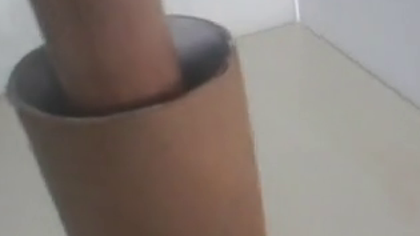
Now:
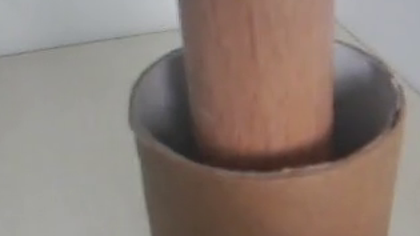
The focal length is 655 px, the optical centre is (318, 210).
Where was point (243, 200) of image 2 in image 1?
[90, 141]
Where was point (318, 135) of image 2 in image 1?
[164, 88]
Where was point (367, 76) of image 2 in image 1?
[214, 39]
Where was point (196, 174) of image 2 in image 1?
[49, 123]
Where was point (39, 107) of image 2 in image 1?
hidden
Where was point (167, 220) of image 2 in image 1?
[43, 171]
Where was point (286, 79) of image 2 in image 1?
[116, 38]
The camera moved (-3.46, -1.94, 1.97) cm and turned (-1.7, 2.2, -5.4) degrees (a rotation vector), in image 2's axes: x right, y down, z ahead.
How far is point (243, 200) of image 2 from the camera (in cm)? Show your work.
Match in image 1: (90, 141)
Lens distortion: small
Corrected for the turn = (90, 141) rotated by (1.7, -2.2, 5.4) degrees = (69, 97)
Disparity in x = 69 - 243 = -174 px
Pixels from centre = 69 - 318 = -249 px
Depth = (focal length × move right - pixels from centre × move ahead) / disparity = (655 × (-3.46) - (-249) × 1.97) / (-174) = (-2266.3 - (-490.53)) / (-174) = -1775.77 / (-174) = 10.2 cm
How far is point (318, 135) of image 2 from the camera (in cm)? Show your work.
Match in image 1: (164, 88)
Lens distortion: small
Corrected for the turn = (164, 88) rotated by (1.7, -2.2, 5.4) degrees = (150, 51)
Disparity in x = 150 - 318 = -168 px
Pixels from centre = 150 - 318 = -168 px
Depth = (focal length × move right - pixels from centre × move ahead) / disparity = (655 × (-3.46) - (-168) × 1.97) / (-168) = (-2266.3 - (-330.96)) / (-168) = -1935.34 / (-168) = 11.5 cm
